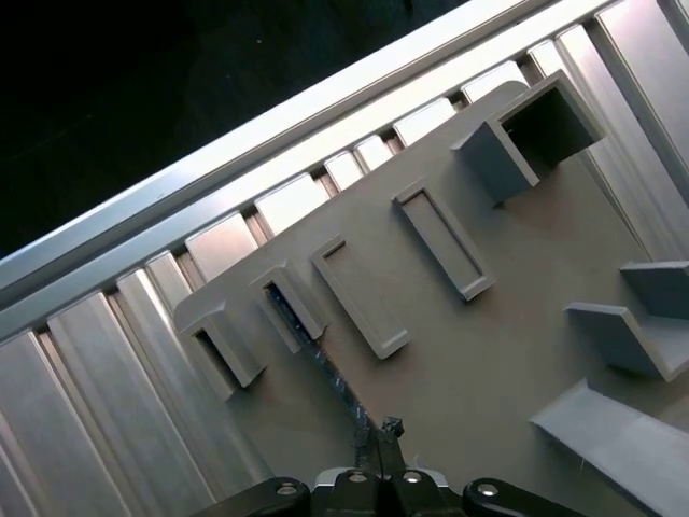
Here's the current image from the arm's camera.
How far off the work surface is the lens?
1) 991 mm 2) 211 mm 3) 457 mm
2
